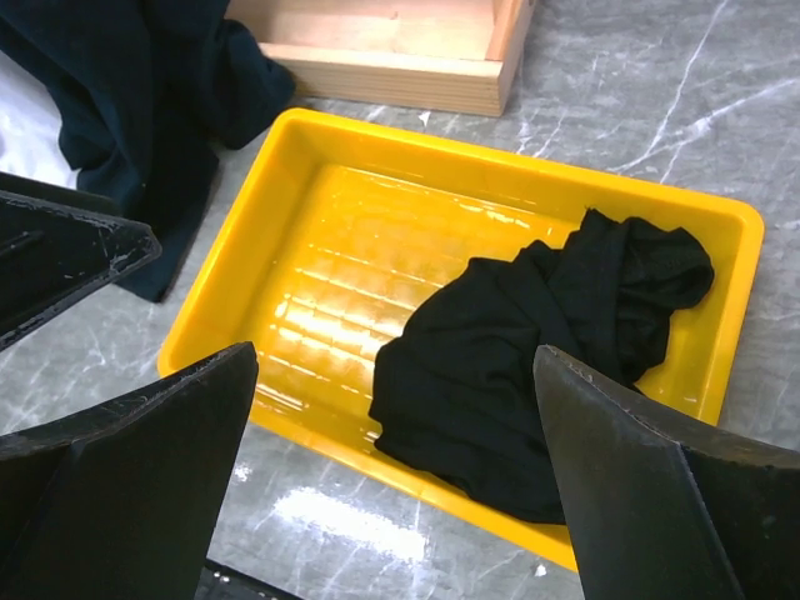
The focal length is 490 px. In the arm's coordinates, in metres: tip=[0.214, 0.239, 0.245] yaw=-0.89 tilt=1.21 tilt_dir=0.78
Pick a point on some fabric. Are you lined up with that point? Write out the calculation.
Fabric: at (454, 396)
Spot straight below the gripper: (475, 411)
Error right in the picture ≈ -0.015 m
Error up in the picture ≈ 0.010 m
Picture right, in the arm's axes = (cos(yaw), sin(yaw)) = (cos(-0.89), sin(-0.89)) = (0.629, -0.777)
Picture up, in the arm's axes = (-sin(yaw), cos(yaw)) = (0.777, 0.629)
Move = error right × picture right + error up × picture up = -0.015 × (0.629, -0.777) + 0.010 × (0.777, 0.629) = (-0.002, 0.018) m
New position = tip + move = (0.214, 0.239) + (-0.002, 0.018) = (0.212, 0.257) m
Distance to move = √((-0.002)² + 0.018²) = 0.018 m
Lined up (within 0.02 m)? 0.018 < 0.02, so yes
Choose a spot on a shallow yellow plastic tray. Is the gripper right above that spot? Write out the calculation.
Shallow yellow plastic tray: at (356, 218)
Spot straight below the gripper: (475, 411)
Error right in the picture ≈ -0.107 m
Error up in the picture ≈ 0.175 m
Picture right, in the arm's axes = (cos(yaw), sin(yaw)) = (cos(-0.89), sin(-0.89)) = (0.629, -0.777)
Picture up, in the arm's axes = (-sin(yaw), cos(yaw)) = (0.777, 0.629)
Move = error right × picture right + error up × picture up = -0.107 × (0.629, -0.777) + 0.175 × (0.777, 0.629) = (0.069, 0.193) m
New position = tip + move = (0.214, 0.239) + (0.069, 0.193) = (0.283, 0.432) m
Distance to move = √(0.069² + 0.193²) = 0.205 m
Lined up (within 0.02 m)? 0.205 ≥ 0.02, so no
